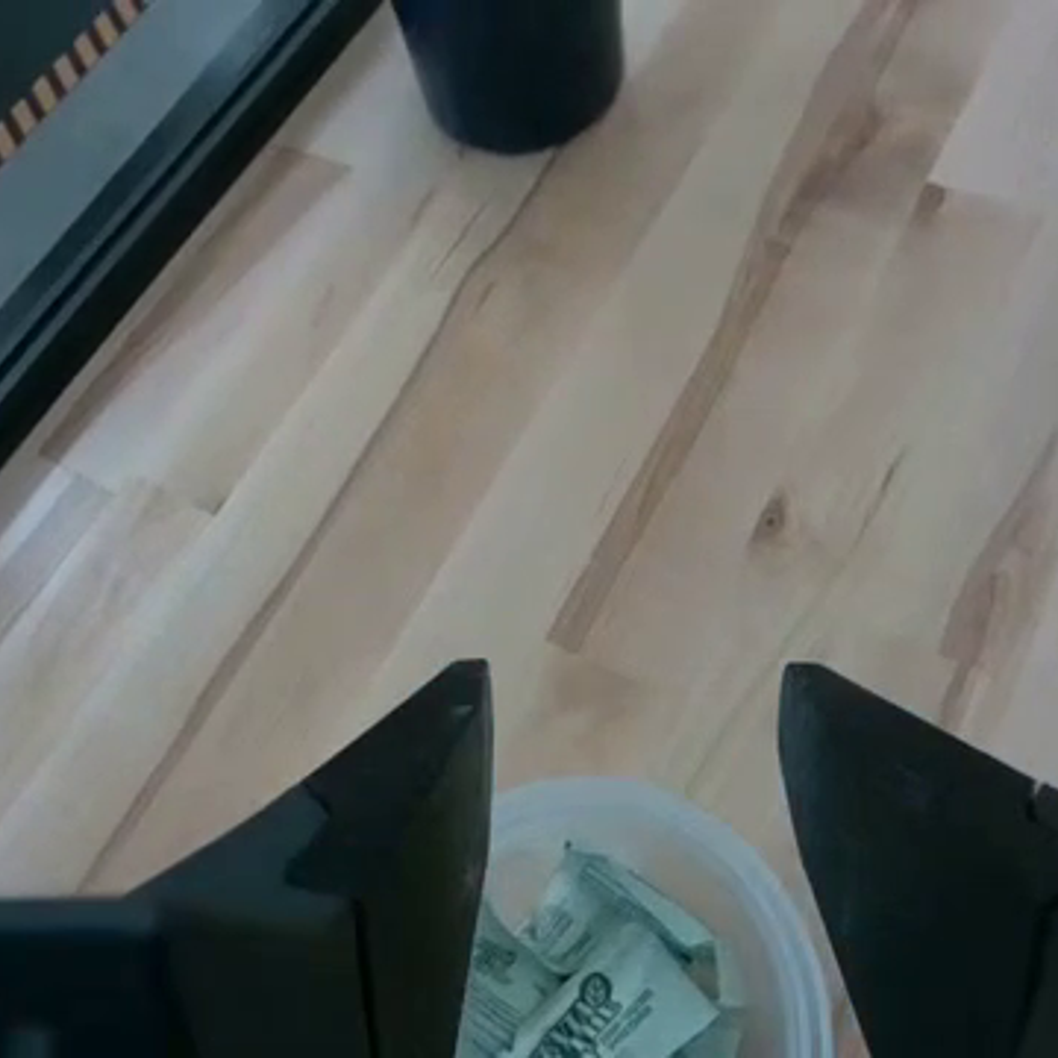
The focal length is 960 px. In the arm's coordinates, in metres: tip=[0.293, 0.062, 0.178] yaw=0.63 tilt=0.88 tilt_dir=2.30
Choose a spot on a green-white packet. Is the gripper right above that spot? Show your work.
Green-white packet: at (624, 1012)
Where the gripper would land: (662, 902)
Gap right in the image ≈ -0.010 m
Gap up in the image ≈ -0.022 m
Image right, in the arm's axes = (cos(yaw), sin(yaw)) = (cos(0.63), sin(0.63)) = (0.808, 0.589)
Image up, in the arm's axes = (-sin(yaw), cos(yaw)) = (-0.589, 0.808)
Move = gap right × image right + gap up × image up = -0.010 × (0.808, 0.589) + (-0.022) × (-0.589, 0.808) = (0.005, -0.024) m
Goal = tip + move = (0.293, 0.062) + (0.005, -0.024) = (0.298, 0.038) m
Distance to move = √(0.005² + (-0.024)²) = 0.025 m
Lined up (within 0.02 m)? 0.025 ≥ 0.02, so no
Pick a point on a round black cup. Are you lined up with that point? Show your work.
Round black cup: at (515, 57)
Where the gripper would land: (662, 902)
Gap right in the image ≈ -0.037 m
Gap up in the image ≈ 0.297 m
Image right, in the arm's axes = (cos(yaw), sin(yaw)) = (cos(0.63), sin(0.63)) = (0.808, 0.589)
Image up, in the arm's axes = (-sin(yaw), cos(yaw)) = (-0.589, 0.808)
Move = gap right × image right + gap up × image up = -0.037 × (0.808, 0.589) + 0.297 × (-0.589, 0.808) = (-0.205, 0.218) m
Goal = tip + move = (0.293, 0.062) + (-0.205, 0.218) = (0.088, 0.280) m
Distance to move = √((-0.205)² + 0.218²) = 0.299 m
Lined up (within 0.02 m)? 0.299 ≥ 0.02, so no
